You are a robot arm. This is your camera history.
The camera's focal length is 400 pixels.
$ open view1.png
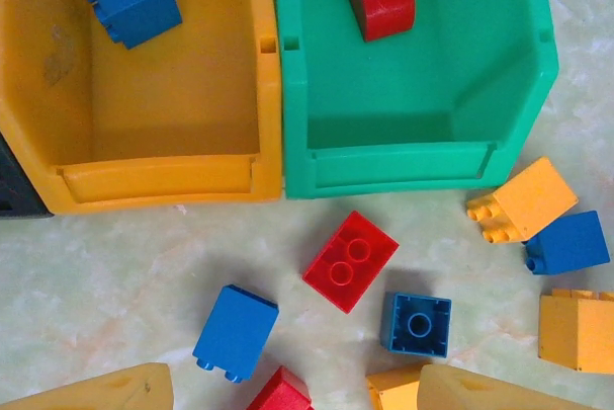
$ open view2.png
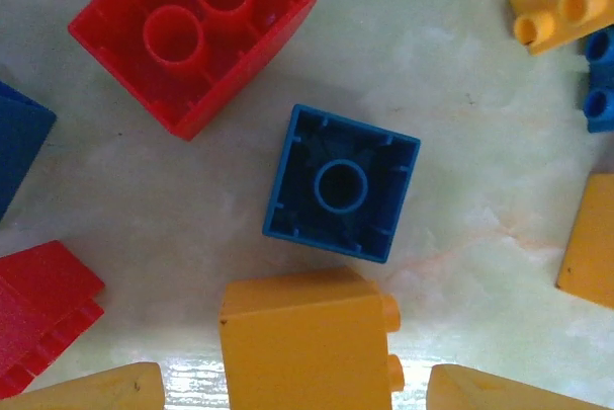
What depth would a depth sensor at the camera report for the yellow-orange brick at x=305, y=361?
91 mm
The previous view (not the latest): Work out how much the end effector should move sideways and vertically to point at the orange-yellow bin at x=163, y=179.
Left by 67 mm / up by 0 mm
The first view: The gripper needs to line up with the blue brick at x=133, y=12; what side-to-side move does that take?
Left by 90 mm
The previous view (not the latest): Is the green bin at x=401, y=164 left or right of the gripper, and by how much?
Right by 54 mm
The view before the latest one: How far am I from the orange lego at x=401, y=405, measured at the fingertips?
134 mm
